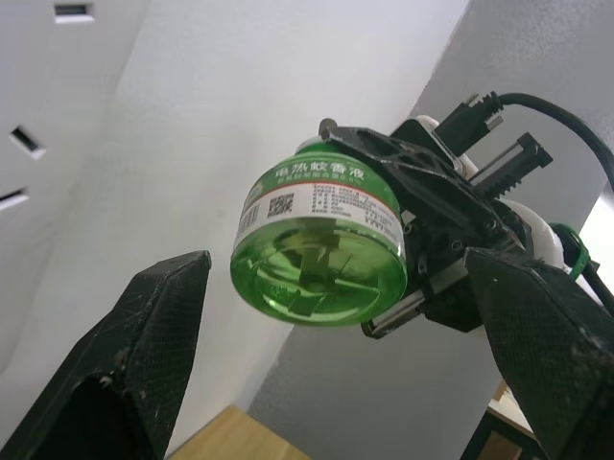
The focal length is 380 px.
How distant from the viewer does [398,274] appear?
0.10 metres

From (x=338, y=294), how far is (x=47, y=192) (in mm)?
79

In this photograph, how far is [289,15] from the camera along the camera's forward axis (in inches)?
7.62

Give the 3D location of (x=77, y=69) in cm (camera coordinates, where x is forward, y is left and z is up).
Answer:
(8.3, 5.0, 3.4)

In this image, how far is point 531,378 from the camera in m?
0.07

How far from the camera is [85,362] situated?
6.0 cm

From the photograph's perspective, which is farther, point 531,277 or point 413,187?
point 413,187

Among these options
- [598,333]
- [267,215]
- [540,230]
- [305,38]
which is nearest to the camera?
[598,333]

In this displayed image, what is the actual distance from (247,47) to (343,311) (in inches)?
5.19

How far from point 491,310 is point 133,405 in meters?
0.08

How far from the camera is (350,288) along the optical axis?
0.11 metres

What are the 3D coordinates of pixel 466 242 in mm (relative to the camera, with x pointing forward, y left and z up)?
(135, -59, -7)

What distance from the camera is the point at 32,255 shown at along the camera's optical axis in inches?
3.74

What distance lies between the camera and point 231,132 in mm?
194

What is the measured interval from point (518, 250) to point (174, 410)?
0.12 metres

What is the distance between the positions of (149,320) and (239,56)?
143 mm

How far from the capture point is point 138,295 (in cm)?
7.2

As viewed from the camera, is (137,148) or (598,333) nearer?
(598,333)

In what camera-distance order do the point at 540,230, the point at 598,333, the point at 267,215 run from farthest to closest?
1. the point at 540,230
2. the point at 267,215
3. the point at 598,333

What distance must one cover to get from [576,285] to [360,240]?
45 mm

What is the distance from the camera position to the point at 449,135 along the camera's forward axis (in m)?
0.18

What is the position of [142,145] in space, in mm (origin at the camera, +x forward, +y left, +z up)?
(143, 61, 30)

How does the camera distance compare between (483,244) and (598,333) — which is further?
(483,244)
